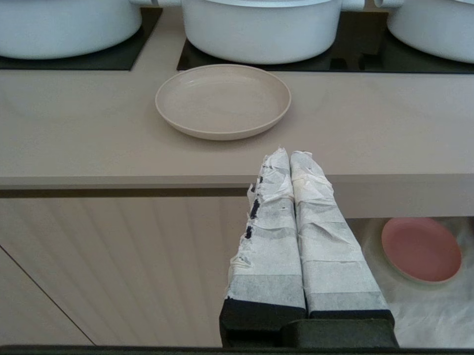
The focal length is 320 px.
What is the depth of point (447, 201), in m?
0.447
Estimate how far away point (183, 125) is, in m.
0.425
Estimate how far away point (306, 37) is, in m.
0.578
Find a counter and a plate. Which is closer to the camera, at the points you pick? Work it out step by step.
Counter: at (69, 128), depth ≈ 45.0 cm
Plate: at (222, 100), depth ≈ 50.8 cm
Compare the depths: 45.0 < 50.8
Closer: counter
